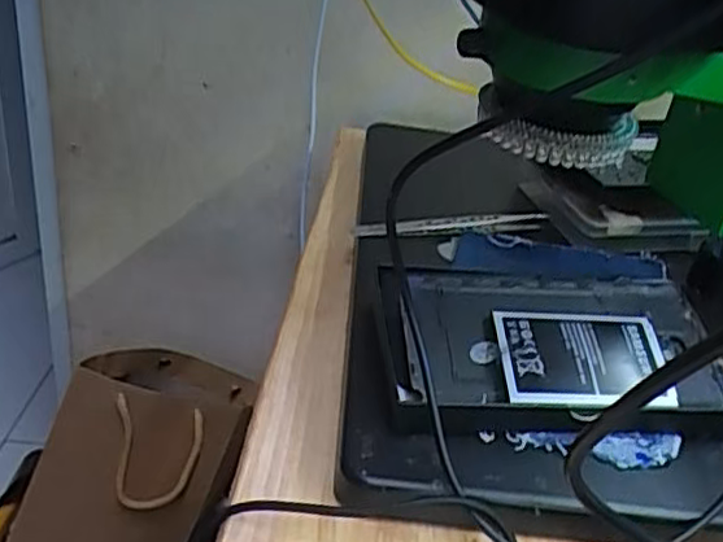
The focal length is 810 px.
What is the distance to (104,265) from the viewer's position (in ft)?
3.363

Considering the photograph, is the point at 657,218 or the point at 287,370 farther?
the point at 657,218

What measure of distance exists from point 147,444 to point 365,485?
52.1 centimetres

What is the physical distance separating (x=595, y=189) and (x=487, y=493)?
0.243 meters

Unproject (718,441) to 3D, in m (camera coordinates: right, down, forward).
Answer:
(0.166, 0.079, 0.369)

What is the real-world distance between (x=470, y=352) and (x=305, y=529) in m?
0.107

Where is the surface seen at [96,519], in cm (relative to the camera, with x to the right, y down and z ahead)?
(-27.0, 25.3, 83.1)

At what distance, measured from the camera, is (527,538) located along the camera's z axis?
0.333m

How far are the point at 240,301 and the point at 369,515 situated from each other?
0.618 meters

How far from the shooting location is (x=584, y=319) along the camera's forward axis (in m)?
0.382

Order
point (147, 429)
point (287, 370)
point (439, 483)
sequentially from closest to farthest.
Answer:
point (439, 483) → point (287, 370) → point (147, 429)

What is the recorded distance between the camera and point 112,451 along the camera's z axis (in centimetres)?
80.7

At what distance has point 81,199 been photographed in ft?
3.084

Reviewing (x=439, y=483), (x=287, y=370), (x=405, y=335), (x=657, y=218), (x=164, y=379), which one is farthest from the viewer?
(x=164, y=379)

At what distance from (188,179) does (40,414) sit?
51.9 centimetres

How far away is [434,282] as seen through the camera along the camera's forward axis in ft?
1.309

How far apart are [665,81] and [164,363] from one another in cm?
68.7

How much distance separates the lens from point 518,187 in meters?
0.573

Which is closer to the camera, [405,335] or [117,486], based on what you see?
[405,335]

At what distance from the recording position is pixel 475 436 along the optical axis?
349 millimetres

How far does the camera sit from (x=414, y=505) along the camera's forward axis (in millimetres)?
328

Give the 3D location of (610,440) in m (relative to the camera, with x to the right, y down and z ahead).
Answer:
(0.110, 0.074, 0.351)

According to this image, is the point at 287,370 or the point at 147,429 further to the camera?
the point at 147,429
